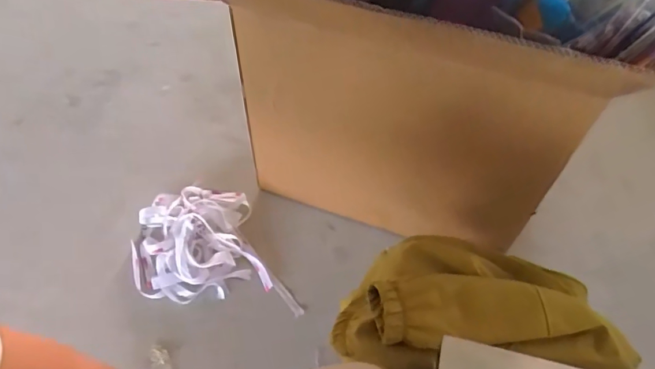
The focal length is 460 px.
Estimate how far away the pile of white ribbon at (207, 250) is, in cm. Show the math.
Opposite edges: (136, 288), (300, 306)
Physical span ≈ 37.7 cm
Span in pixels = √((300 - 136)² + (306 - 288)²) = 165 px
Depth = focal length × physical span / span in pixels = 460 × 37.7 / 165 = 105.1 cm
